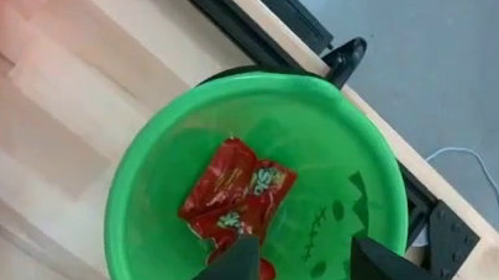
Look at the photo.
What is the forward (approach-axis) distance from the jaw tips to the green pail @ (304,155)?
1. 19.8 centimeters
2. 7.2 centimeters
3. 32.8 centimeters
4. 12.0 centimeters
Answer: 1
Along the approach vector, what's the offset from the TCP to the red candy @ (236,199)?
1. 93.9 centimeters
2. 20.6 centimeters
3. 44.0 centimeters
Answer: 2
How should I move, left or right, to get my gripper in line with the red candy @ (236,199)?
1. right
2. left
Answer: 2
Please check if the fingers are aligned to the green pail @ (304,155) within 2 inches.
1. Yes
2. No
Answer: 1
